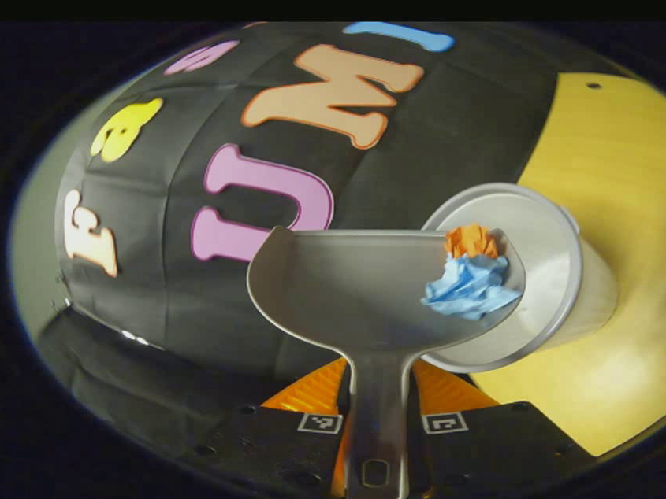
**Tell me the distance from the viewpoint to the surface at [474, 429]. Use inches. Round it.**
2

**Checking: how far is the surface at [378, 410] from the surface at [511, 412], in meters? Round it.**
0.05

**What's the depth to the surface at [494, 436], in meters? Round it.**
0.04

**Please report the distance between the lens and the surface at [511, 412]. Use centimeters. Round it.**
5

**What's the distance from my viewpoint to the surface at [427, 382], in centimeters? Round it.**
9

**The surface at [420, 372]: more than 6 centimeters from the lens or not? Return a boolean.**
True

